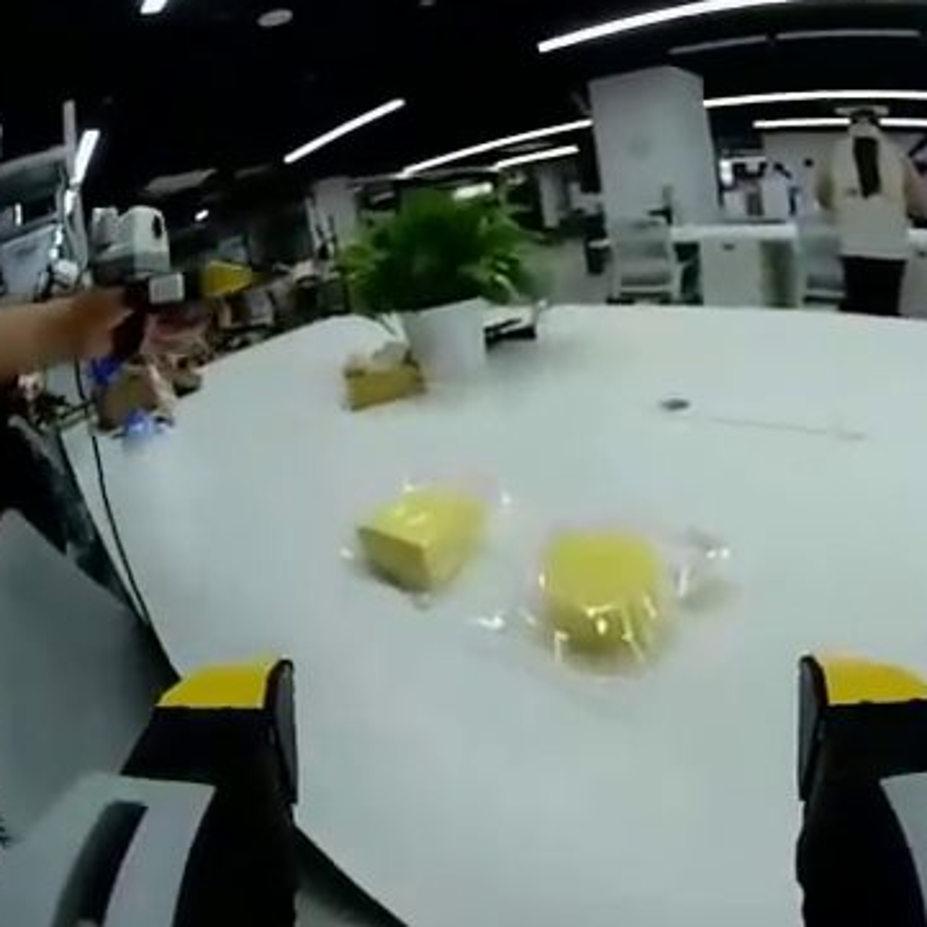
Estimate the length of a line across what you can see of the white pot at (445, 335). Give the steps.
Real span ≈ 12.4 cm
Opposite edges: (412, 350), (483, 335)
Span in pixels = √((483 − 412)² + (350 − 335)²) = 73 px
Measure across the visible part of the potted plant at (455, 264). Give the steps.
Real span ≈ 26.0 cm
Opposite edges: (400, 319), (508, 212)
Span in pixels = √((508 − 400)² + (319 − 212)²) = 152 px
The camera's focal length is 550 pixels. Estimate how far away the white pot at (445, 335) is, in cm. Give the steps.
Depth = focal length × real span ÷ span in pixels = 550 × 12.4 ÷ 73 = 93.4 cm
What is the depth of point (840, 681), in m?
0.088
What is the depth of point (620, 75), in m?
4.891
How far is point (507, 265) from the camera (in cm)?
90.6
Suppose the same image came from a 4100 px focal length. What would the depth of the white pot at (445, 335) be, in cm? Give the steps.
Depth = focal length × real span ÷ span in pixels = 4100 × 12.4 ÷ 73 = 696.4 cm
